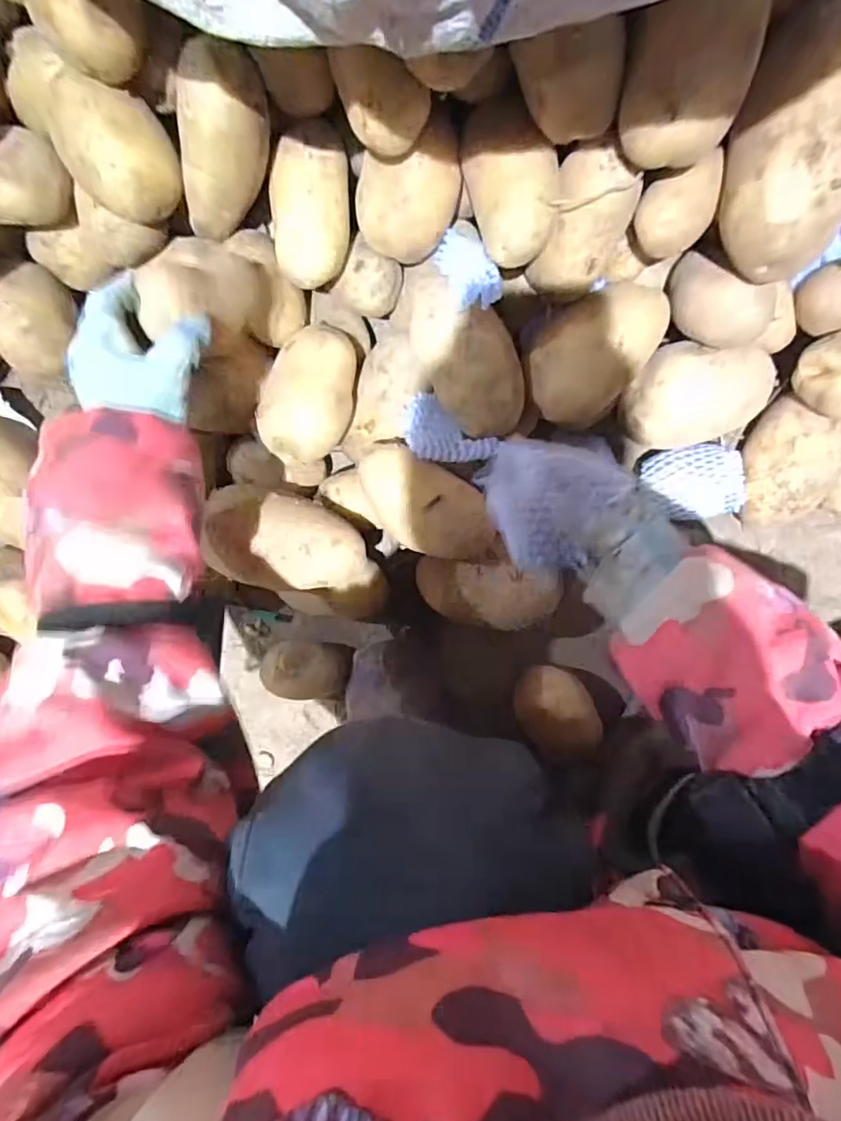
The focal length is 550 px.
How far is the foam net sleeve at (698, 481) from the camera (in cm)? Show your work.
Endpoints: (639, 480), (745, 480)
Real size: about 10.0 cm
Apparent size = 745 - 639 = 106 px
Depth = focal length * real size / apparent size = 550 * 10.0 / 106 = 51.9 cm
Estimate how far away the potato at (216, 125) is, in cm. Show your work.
Endpoints: (202, 34), (224, 239)
Real size: about 14.6 cm
Apparent size = sqrt((224 - 202)^2 + (239 - 34)^2) = 206 px
Depth = focal length * real size / apparent size = 550 * 14.6 / 206 = 39.0 cm
